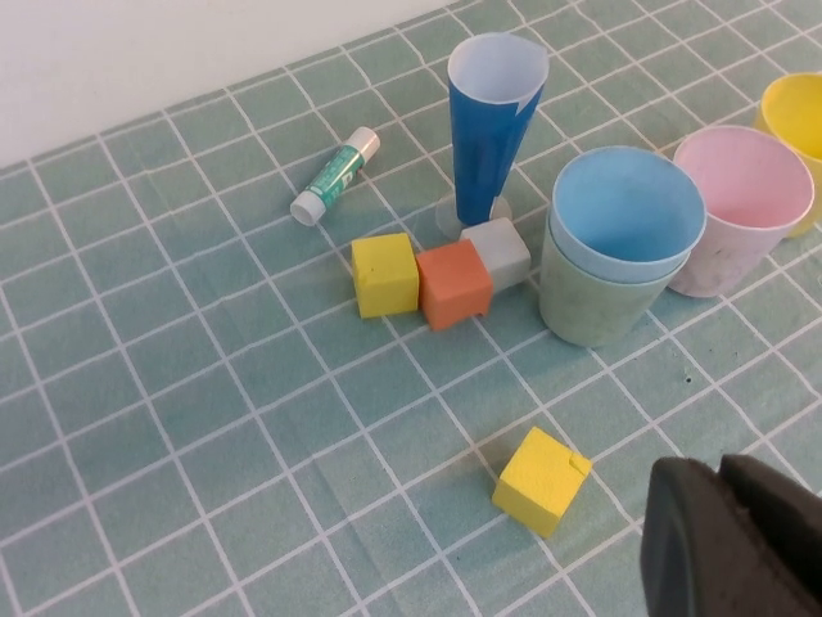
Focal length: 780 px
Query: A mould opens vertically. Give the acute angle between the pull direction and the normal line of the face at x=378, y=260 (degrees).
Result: about 1 deg
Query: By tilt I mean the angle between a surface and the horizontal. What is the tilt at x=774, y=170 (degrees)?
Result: about 72 deg
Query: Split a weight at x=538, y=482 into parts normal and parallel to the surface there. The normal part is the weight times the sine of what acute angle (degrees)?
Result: about 89 deg
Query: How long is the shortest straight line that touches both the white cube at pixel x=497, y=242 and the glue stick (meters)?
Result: about 0.088 meters
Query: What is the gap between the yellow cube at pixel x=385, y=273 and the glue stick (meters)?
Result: about 0.048 meters
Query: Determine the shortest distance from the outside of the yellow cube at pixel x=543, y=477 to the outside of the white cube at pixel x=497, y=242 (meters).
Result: about 0.105 meters
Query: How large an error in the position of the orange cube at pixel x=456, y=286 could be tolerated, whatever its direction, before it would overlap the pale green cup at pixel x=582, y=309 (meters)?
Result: about 0.025 meters
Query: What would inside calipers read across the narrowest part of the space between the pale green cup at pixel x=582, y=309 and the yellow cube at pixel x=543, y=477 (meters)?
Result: about 0.071 meters
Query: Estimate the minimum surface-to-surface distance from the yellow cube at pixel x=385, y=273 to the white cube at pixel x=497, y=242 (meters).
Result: about 0.035 meters
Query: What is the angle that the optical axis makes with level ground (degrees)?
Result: about 57 deg
